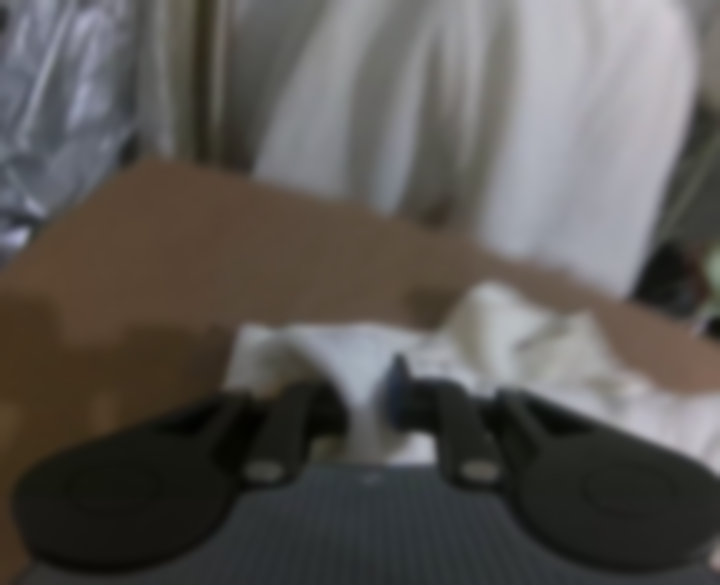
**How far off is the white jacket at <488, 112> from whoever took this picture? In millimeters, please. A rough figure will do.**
436 millimeters.

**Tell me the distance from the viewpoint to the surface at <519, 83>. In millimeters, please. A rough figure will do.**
410 millimeters.

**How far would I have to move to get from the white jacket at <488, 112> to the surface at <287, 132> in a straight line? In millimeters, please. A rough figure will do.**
322 millimeters.

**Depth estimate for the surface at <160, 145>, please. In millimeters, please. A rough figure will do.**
738 millimeters.

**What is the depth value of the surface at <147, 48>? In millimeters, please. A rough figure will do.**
564 millimeters.

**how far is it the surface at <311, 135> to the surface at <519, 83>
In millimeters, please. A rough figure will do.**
337 millimeters.

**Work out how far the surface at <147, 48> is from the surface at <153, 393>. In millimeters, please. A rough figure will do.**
743 millimeters.

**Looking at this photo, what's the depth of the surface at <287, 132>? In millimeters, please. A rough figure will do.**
567 millimeters.

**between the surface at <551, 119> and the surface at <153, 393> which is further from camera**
The surface at <551, 119>.

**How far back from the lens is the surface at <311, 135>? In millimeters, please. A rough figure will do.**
568 millimeters.

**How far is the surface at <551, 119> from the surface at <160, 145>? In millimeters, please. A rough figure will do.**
817 millimeters.

